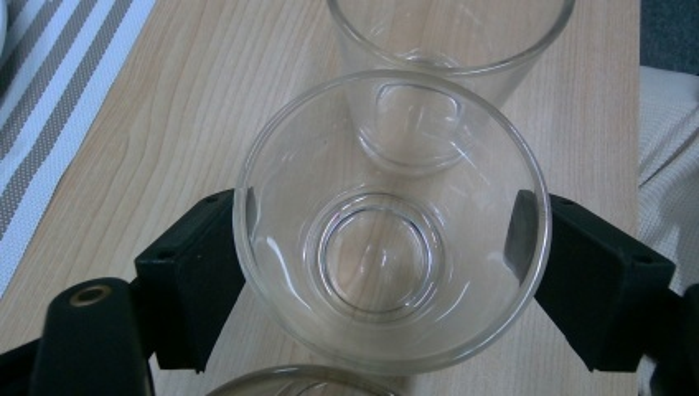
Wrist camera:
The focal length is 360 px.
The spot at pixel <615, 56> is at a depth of 7.6 inches.
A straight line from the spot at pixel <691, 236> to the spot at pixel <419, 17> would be 7.8 inches long.
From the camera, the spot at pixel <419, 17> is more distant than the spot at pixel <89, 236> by 1.2 inches.
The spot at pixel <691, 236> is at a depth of 7.9 inches.
